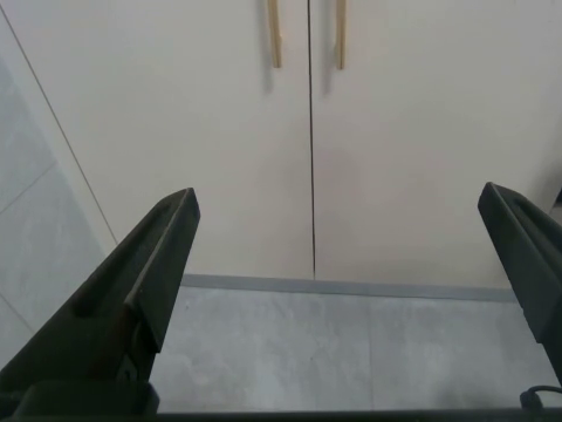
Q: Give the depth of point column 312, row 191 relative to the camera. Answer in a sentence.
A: The z-distance from the camera to point column 312, row 191 is 63.5 cm.
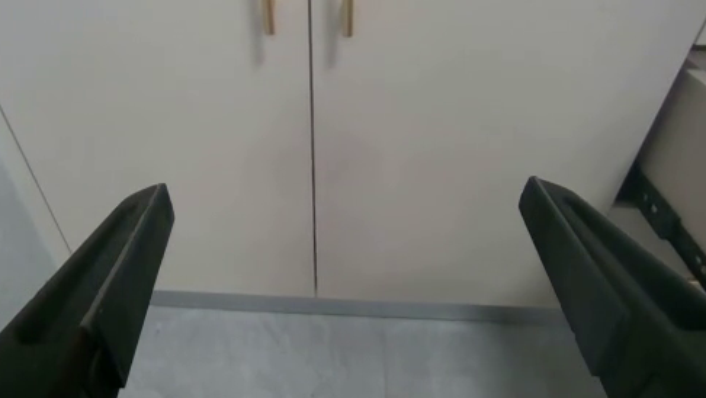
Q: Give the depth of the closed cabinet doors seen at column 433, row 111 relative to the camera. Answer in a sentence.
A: The z-distance from the camera to the closed cabinet doors seen at column 433, row 111 is 56.6 cm.
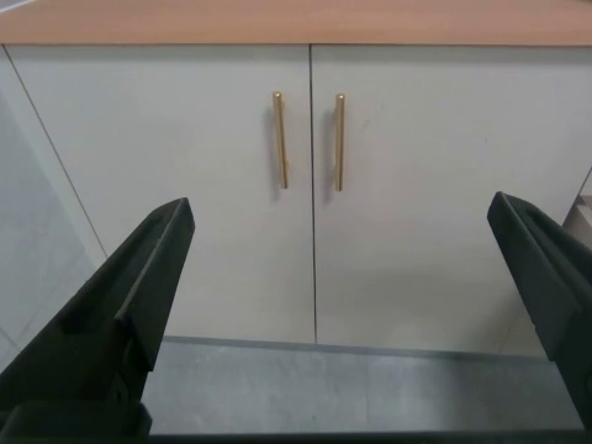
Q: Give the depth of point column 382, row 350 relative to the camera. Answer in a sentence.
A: The z-distance from the camera to point column 382, row 350 is 96.3 cm.
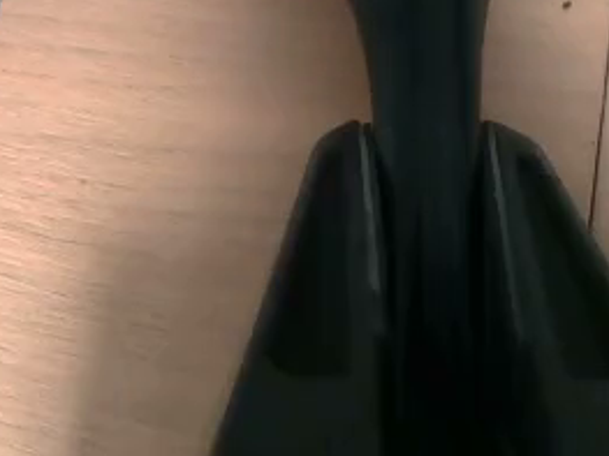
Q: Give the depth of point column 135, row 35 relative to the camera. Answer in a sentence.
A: The z-distance from the camera to point column 135, row 35 is 15.6 cm.
